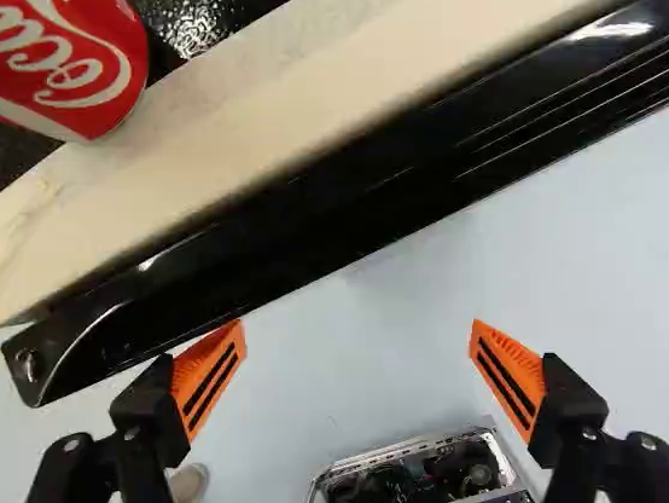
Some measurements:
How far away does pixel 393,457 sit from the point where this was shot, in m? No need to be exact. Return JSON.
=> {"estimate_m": 0.80}
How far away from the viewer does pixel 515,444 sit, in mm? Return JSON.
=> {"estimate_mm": 765}
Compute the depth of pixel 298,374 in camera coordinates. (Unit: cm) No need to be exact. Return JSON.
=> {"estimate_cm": 93}
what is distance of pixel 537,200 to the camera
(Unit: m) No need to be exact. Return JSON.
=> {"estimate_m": 0.82}
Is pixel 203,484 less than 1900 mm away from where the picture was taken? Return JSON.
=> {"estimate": true}
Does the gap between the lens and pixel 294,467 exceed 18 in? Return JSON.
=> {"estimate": true}
